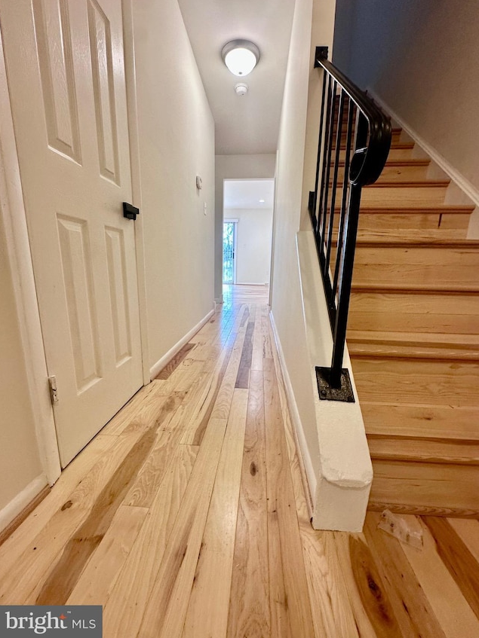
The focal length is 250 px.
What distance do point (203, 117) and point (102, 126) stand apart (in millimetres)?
2126

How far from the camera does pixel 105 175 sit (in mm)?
1096

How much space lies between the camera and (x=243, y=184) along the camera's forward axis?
218 inches

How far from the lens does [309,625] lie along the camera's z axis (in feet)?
1.69

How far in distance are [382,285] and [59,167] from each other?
1287mm

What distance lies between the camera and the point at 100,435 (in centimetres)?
107

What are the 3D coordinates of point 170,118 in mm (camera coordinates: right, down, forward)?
(-490, -1436, 1788)

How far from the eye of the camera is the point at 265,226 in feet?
26.5

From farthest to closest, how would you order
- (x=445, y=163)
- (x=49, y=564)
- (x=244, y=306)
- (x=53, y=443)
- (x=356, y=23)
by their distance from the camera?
(x=244, y=306) > (x=356, y=23) > (x=445, y=163) > (x=53, y=443) > (x=49, y=564)

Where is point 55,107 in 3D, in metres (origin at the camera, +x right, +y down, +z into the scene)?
(-0.60, -0.69, 0.81)

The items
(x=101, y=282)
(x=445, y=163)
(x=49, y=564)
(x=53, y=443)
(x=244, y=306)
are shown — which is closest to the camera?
(x=49, y=564)

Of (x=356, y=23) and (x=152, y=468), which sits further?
(x=356, y=23)

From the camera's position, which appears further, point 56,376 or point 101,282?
point 101,282

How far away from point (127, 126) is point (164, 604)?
1760 mm

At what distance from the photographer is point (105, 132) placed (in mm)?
1076

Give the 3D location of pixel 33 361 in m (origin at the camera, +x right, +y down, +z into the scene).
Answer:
(-0.62, 0.13, 0.76)

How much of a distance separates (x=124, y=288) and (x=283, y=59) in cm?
269

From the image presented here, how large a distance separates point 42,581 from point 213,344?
1.81 metres

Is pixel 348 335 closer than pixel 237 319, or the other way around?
pixel 348 335

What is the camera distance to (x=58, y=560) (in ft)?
2.03

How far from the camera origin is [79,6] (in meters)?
0.90

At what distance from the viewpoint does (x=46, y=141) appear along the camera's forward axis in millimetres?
788

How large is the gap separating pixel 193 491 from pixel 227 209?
326 inches
